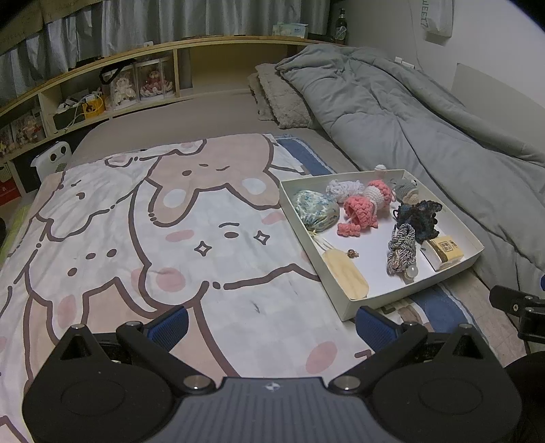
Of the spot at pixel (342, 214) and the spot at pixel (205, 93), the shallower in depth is the spot at pixel (342, 214).
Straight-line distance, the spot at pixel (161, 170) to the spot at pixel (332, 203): 40.9 centimeters.
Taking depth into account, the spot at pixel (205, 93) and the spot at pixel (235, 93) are 14.6 centimeters apart.
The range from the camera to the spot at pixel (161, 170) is 55.6 centimeters.
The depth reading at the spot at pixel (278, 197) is 50.1 centimeters.
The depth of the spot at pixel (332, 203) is 44.7 centimeters.
